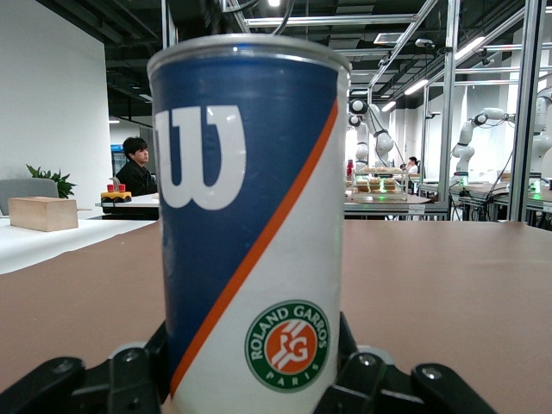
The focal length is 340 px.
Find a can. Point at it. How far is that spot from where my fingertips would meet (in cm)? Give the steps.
Where the fingertips would meet: pixel (257, 337), depth ≈ 16.4 cm
Can: pixel (250, 107), depth ≈ 9.3 cm
Forward = object depth - fingertip depth = 9.3 - 16.4 = -7.1 cm
Right of the fingertips ≈ 0.3 cm
Down from the fingertips ≈ -9.1 cm
Straight-line distance = sqrt(forward^2 + right^2 + down^2) = sqrt((-7.1)^2 + 0.3^2 + (-9.1)^2) = 11.5 cm
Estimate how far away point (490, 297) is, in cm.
46.3
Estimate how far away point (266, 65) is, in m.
0.092
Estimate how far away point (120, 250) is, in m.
0.741
